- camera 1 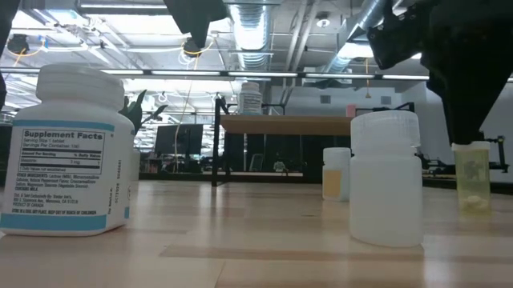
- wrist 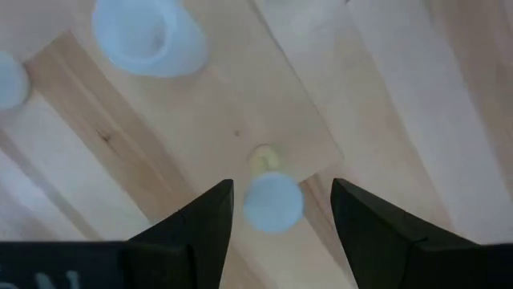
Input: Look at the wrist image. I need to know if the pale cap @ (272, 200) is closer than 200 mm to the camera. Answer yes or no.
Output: Yes.
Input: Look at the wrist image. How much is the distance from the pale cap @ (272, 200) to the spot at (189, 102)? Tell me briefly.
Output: Estimated: 85 mm.
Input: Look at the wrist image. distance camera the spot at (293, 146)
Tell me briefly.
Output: Around 170 mm.
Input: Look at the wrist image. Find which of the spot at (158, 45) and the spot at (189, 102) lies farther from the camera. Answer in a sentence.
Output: The spot at (189, 102) is the more distant one.
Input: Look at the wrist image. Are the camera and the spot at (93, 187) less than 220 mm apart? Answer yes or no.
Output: Yes.
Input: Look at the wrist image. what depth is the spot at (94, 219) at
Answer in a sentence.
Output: It's about 177 mm away.
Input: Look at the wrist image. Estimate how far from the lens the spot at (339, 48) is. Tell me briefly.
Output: Roughly 155 mm from the viewpoint.
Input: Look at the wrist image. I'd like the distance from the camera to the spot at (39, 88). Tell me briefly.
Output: Approximately 153 mm.
